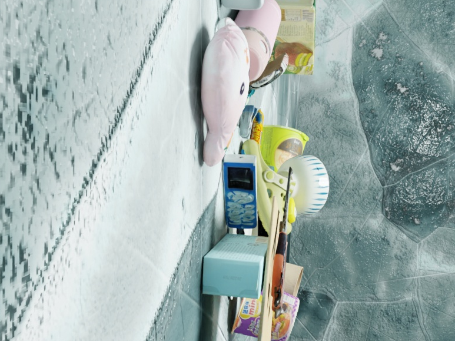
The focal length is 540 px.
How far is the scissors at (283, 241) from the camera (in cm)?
77.0
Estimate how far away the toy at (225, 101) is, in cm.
63.0
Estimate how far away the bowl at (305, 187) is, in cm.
102.1
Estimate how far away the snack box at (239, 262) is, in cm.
75.9
